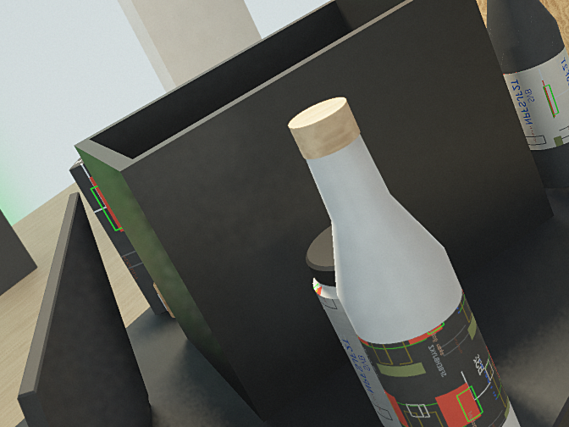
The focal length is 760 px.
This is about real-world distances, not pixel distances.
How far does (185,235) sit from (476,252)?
9.78 inches

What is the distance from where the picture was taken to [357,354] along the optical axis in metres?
0.464

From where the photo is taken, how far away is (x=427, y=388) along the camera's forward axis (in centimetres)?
38.7

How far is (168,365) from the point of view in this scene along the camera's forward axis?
0.716 meters

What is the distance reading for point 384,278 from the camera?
0.367 meters

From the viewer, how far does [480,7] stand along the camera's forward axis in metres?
0.995

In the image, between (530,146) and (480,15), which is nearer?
(480,15)

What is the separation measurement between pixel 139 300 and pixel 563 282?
2.461 meters

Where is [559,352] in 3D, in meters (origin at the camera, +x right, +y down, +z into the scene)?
(0.178, 0.090, 0.499)

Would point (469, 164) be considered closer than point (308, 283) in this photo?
No

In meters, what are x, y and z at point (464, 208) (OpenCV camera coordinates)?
(0.144, -0.004, 0.613)

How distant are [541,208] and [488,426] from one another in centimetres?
29.2

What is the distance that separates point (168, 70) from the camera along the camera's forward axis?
275.3 cm

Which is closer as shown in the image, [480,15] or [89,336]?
[89,336]

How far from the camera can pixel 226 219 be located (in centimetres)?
53.1

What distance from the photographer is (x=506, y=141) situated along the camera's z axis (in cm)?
61.9

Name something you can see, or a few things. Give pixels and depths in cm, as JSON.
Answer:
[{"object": "bottle", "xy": [399, 286], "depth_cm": 36.7}]

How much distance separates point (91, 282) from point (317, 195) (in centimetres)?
17.4
